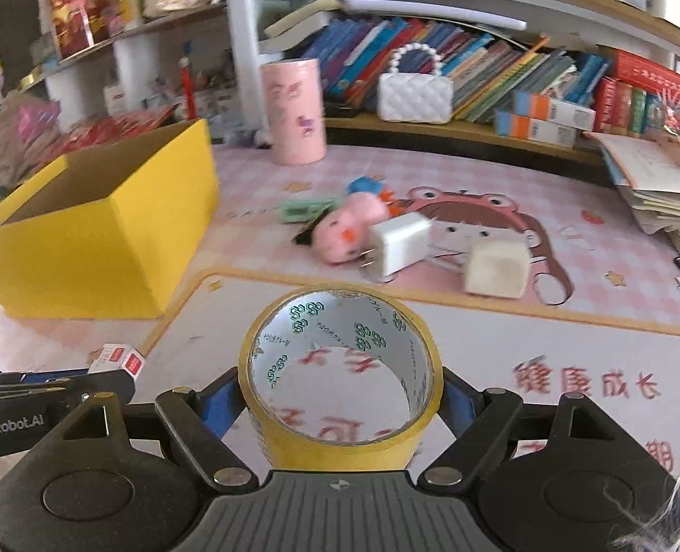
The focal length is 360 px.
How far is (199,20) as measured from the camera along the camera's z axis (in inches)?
29.68

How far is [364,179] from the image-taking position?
425 mm

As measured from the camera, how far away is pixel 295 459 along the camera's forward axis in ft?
0.34

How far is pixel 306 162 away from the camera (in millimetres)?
536

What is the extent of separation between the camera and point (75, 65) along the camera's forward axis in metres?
0.80

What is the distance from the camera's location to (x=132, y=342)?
0.866ft

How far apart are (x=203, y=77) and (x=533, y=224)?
85.4cm

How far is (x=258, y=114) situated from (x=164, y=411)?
651 millimetres

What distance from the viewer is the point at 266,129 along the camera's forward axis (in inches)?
24.87

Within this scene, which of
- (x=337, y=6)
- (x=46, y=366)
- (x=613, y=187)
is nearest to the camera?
(x=46, y=366)

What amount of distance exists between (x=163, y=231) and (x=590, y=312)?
0.39 metres

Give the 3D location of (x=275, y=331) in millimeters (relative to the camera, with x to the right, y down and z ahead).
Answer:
(-27, 23, 145)

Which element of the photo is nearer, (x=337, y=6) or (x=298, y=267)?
(x=298, y=267)

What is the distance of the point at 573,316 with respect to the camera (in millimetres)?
264

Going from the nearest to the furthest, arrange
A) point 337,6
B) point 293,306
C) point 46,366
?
1. point 293,306
2. point 46,366
3. point 337,6

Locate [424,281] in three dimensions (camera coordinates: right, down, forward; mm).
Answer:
(74, 4, 310)

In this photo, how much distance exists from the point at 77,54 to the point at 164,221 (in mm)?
838

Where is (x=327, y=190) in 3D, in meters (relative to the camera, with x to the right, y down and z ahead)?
(-0.016, -0.112, 0.460)

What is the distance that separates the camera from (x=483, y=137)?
54.0cm

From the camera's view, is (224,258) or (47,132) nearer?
(224,258)

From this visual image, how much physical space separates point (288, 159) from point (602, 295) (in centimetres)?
46.1

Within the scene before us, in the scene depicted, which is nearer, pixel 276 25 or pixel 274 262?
pixel 274 262
